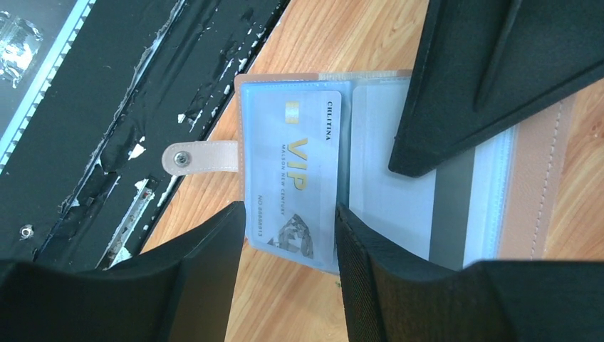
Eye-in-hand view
Query: Which sideways nudge to the whitish credit card @ (x=292, y=142) is the risky one with the grey-striped card @ (x=452, y=206) nearby, left or right from the camera's view?
Result: right
Query: Suppose the robot is aiming for the grey-striped card @ (x=452, y=206) but is positioned above the whitish credit card @ (x=292, y=142) by mistake. To fix this, should it move right or left?
Result: right
